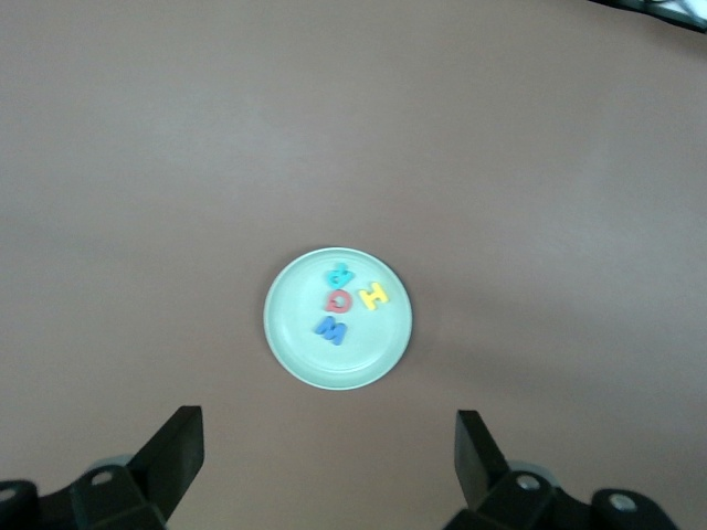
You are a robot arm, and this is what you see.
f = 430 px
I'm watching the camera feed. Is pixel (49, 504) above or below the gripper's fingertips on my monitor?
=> Below
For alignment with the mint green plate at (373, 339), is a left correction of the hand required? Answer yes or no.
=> No
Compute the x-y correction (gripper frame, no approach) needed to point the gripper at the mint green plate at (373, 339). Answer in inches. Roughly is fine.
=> 1 to the right and 3 down
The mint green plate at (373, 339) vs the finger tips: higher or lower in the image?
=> Higher
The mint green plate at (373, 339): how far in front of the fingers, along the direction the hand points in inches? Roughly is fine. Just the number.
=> 17
